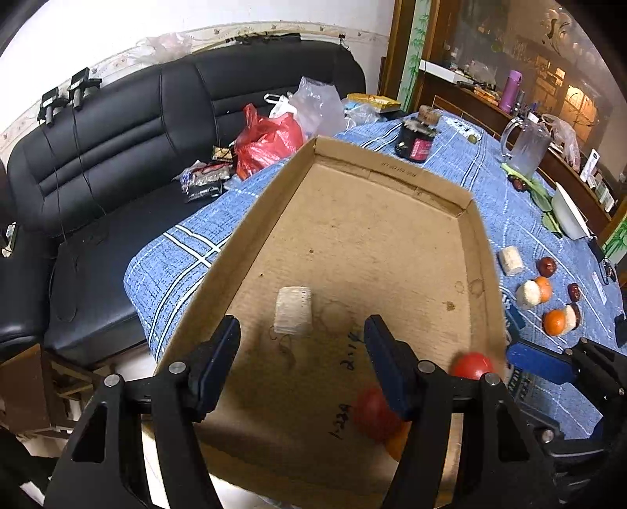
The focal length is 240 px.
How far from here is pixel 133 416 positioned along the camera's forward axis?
0.055 metres

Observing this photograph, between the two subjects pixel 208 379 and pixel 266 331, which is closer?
pixel 208 379

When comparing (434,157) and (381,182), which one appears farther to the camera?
(434,157)

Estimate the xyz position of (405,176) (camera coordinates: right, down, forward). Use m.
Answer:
(0.117, -0.090, 0.246)

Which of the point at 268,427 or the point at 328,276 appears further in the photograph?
the point at 328,276

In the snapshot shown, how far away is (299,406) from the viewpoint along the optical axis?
0.404 ft

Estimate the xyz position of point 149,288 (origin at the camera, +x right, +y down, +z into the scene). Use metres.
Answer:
(-0.123, 0.026, 0.167)

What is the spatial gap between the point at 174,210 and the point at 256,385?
75.6 cm

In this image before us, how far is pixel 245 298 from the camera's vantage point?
0.163 m

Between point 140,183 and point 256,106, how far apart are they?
565 millimetres

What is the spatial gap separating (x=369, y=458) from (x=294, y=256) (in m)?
0.157

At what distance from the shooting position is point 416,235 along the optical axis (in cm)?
22.0

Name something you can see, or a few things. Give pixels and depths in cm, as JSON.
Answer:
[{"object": "sofa", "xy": [129, 129], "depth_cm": 63.5}, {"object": "tablecloth", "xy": [506, 204], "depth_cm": 28.9}, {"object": "cardboard tray", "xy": [392, 243], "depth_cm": 20.9}]

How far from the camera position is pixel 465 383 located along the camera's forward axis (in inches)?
2.51

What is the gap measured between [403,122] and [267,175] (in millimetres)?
229

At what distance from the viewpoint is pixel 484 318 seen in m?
0.152

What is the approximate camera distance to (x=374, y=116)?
0.894 m

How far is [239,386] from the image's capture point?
0.127m
